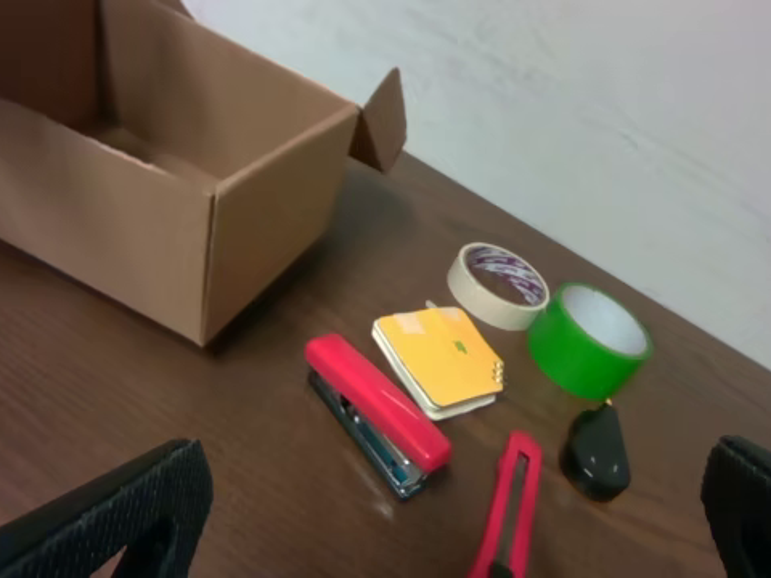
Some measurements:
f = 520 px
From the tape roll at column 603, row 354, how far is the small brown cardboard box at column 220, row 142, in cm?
31.8 centimeters

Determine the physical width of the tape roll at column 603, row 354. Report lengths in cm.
8.1 centimeters

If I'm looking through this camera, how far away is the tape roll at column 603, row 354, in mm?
384 millimeters

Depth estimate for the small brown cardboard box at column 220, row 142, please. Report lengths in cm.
37.4 centimeters

